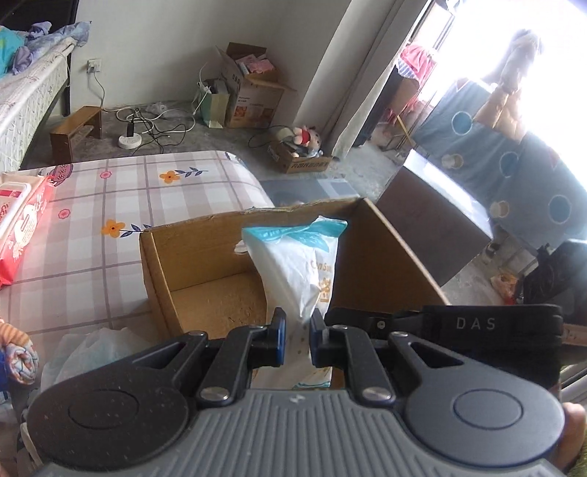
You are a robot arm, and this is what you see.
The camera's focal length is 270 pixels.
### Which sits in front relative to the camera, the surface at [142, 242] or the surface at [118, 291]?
That's the surface at [142, 242].

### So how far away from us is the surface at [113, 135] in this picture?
I'd estimate 112.8 cm.

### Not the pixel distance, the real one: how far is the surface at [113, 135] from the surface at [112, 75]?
Looks like 47.9 cm.

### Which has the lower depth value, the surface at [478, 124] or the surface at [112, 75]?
The surface at [112, 75].

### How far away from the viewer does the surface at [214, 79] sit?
It's about 143.9 cm away.

